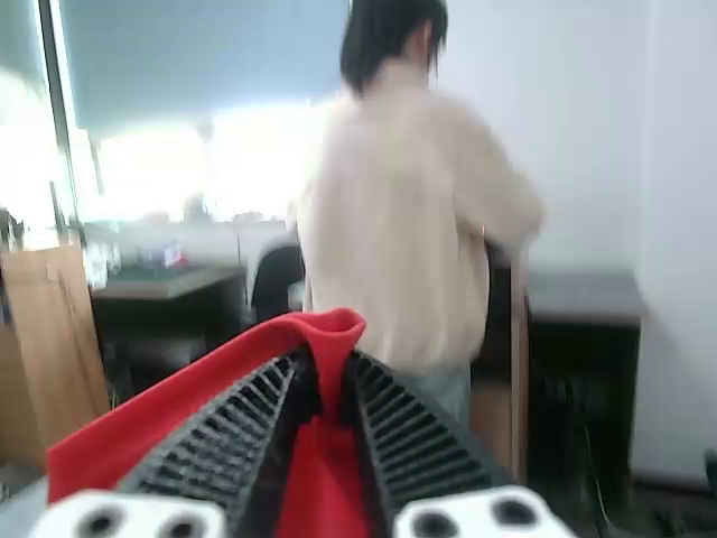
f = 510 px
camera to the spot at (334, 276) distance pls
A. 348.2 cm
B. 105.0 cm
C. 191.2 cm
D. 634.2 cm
B
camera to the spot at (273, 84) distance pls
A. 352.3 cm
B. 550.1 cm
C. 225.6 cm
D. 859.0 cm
C
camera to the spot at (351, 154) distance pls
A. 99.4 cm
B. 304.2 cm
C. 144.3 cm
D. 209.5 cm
A
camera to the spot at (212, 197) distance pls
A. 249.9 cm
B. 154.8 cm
A
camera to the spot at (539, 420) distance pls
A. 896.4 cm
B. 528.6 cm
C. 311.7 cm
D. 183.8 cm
D
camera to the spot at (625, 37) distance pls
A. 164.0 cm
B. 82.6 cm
A
